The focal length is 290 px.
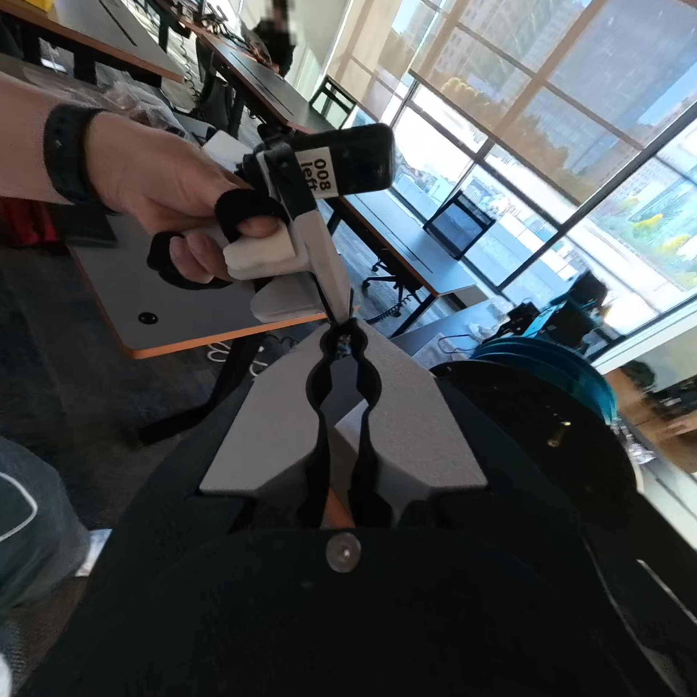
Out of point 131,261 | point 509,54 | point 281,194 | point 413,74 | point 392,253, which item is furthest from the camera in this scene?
point 413,74

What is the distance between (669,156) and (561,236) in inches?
34.08

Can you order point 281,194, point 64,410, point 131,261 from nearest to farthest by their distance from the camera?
point 281,194, point 131,261, point 64,410

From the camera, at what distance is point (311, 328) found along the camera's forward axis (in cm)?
194.2

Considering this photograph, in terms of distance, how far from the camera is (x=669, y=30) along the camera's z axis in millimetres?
2253

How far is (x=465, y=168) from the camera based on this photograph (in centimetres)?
339.3

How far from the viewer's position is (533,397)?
0.19 m

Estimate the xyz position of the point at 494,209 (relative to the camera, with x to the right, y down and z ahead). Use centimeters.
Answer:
(166.5, -158.2, 332.4)

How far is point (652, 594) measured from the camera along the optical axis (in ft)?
0.68

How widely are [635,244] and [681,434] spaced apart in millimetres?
1693

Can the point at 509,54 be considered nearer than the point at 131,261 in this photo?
No

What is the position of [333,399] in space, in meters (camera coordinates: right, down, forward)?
(-0.014, 0.048, 0.278)

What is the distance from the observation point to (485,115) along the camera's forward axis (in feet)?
10.20

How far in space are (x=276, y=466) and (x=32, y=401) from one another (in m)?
1.41

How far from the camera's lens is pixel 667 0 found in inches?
87.39

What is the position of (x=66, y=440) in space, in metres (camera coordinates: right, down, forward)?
(-0.943, 0.306, 0.977)

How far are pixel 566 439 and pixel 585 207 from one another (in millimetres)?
3675

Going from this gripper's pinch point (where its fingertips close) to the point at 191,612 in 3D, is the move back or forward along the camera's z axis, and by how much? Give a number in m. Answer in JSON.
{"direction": "back", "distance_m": 0.110}

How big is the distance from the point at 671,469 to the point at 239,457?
0.93m

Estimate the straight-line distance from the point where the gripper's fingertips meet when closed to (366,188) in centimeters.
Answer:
14.9

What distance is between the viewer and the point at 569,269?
3035mm

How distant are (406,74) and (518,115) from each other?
1.45 m

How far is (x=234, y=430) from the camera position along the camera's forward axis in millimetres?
78

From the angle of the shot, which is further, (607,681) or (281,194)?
(281,194)

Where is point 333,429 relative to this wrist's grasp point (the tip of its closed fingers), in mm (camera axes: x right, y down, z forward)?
(-12, 84, 102)

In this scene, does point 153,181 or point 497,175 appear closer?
point 153,181

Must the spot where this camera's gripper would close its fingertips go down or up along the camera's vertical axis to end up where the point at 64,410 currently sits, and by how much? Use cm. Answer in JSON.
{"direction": "down", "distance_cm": 23.0}
